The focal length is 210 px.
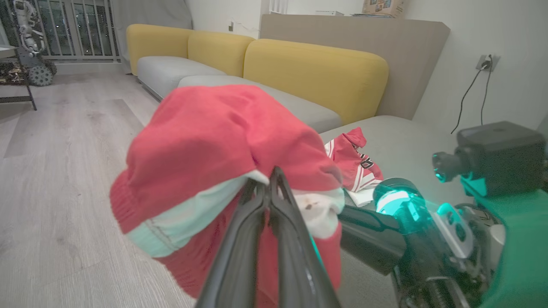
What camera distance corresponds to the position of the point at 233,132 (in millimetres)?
98

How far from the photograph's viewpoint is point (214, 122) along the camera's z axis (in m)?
0.10

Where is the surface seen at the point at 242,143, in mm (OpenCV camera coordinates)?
(-14, -1, 97)

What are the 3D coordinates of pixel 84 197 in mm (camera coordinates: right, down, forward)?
(-790, 215, 854)

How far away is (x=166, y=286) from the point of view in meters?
0.60

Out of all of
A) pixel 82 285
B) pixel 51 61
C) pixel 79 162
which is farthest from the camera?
pixel 51 61

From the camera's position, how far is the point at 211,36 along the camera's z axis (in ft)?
7.41

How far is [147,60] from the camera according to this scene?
216.8 centimetres

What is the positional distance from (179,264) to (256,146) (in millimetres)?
71

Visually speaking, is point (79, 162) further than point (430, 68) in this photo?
No

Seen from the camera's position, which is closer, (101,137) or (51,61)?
(101,137)

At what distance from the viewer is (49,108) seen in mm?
1625

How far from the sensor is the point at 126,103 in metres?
1.92

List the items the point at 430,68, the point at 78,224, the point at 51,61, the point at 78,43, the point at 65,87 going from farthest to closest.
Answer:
the point at 78,43 → the point at 51,61 → the point at 65,87 → the point at 430,68 → the point at 78,224

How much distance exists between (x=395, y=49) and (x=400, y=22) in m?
0.15

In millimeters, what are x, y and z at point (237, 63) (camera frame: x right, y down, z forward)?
(-324, -783, 1956)

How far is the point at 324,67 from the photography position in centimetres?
131.8

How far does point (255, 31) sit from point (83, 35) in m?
2.54

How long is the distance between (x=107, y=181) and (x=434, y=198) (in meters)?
1.27

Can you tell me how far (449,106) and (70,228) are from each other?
78.48 inches

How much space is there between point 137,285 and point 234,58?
1.84 m

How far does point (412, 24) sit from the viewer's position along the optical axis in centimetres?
114.1

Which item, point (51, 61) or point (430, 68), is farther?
point (51, 61)
